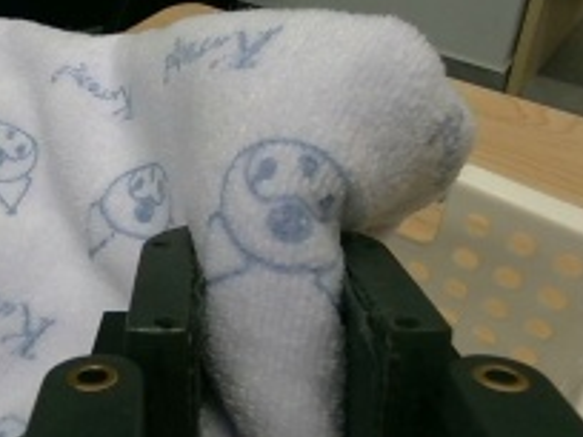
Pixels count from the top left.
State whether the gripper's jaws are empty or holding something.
The jaws are holding a bunched-up piece of fabric.
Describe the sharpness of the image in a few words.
Slightly soft and grainy
Is the separation between the basket at pixel (544, 281) and the camera under 12 inches?
yep
Quick one: depth of the point at (524, 161) in inches? Round it. Number only.
14
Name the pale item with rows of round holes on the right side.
A white plastic basket
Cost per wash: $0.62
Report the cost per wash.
The cost per wash is $0.62.
